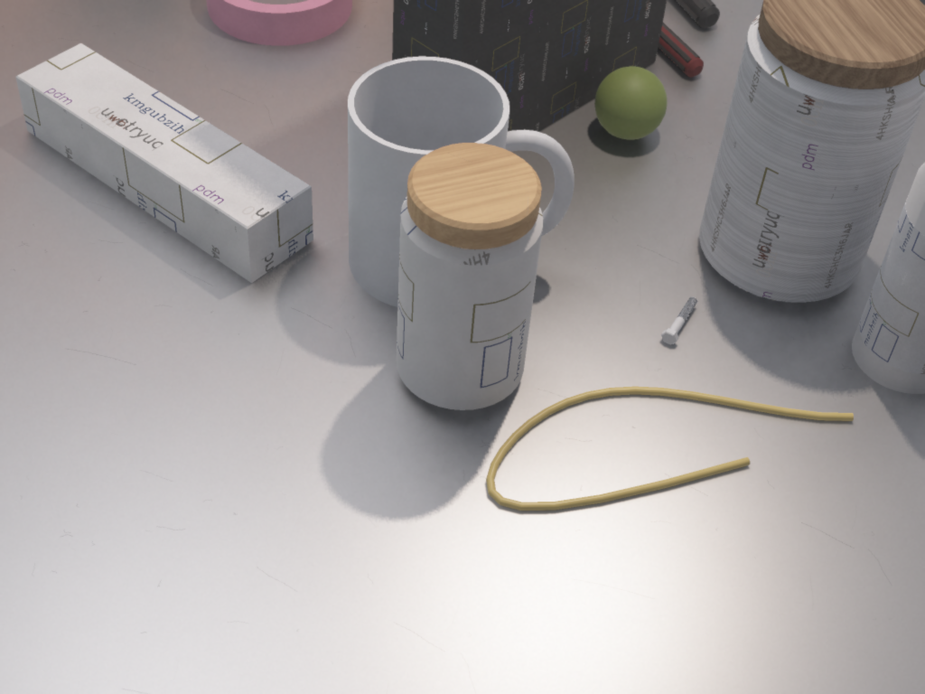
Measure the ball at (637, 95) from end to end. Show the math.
Physical span ~ 4.1 cm
Edge pixels: (605, 128), (656, 77)
Apparent span = sqrt((656 - 605)**2 + (128 - 77)**2) = 72 px
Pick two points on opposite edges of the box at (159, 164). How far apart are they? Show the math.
Physical span ~ 5.9 cm
Edge pixels: (134, 203), (194, 114)
Apparent span = sqrt((194 - 134)**2 + (203 - 114)**2) = 107 px
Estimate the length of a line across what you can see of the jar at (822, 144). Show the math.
Physical span ~ 8.7 cm
Edge pixels: (727, 121), (899, 163)
Apparent span = sqrt((899 - 727)**2 + (163 - 121)**2) = 177 px
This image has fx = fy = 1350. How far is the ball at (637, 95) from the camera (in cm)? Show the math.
Depth = focal length * physical span / apparent span = 1350 * 4.1 / 72 = 76.9 cm
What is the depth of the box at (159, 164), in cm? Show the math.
Depth = focal length * physical span / apparent span = 1350 * 5.9 / 107 = 74.4 cm
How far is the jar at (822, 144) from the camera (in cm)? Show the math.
Depth = focal length * physical span / apparent span = 1350 * 8.7 / 177 = 66.4 cm
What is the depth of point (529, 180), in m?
0.591
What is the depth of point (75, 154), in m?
0.763
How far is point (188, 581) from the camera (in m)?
0.583
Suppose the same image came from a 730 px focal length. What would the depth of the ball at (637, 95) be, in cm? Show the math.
Depth = focal length * physical span / apparent span = 730 * 4.1 / 72 = 41.6 cm
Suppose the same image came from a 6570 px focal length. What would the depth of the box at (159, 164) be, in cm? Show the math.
Depth = focal length * physical span / apparent span = 6570 * 5.9 / 107 = 362.3 cm
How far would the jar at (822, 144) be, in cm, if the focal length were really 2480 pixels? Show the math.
Depth = focal length * physical span / apparent span = 2480 * 8.7 / 177 = 121.9 cm
